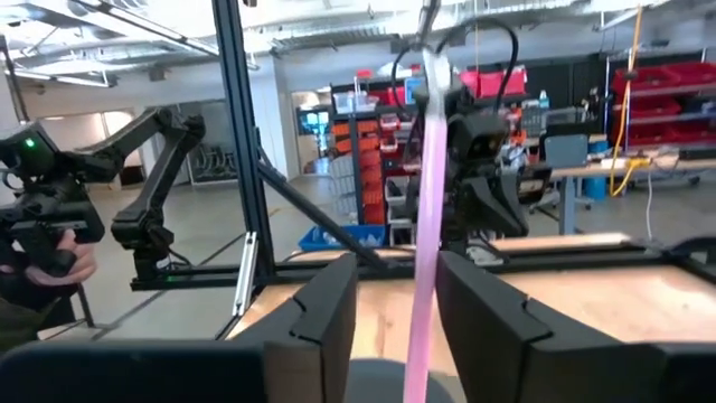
Q1. The pale pink utensil handle at (425, 225) — how much sideways and how much up or down to line up?
A1. 0.4 inches to the right; 0.3 inches up

Q2. The pale pink utensil handle at (425, 225): how far in front of the fingers, along the direction the hand points?
A2. 0.5 inches

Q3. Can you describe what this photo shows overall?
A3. This is a large indoor workshop or lab with robot arms mounted on a dark frame around a light wooden tabletop. Dark gripper fingers are in the foreground, and shelves of red bins and some desks stand in the background. A person's hand is partly visible at the left.

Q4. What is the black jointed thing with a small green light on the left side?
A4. It is a robot arm.

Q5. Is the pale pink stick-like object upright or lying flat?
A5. It appears upright in the photo.

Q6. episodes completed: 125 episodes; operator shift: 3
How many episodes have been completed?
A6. 125 episodes have been completed.

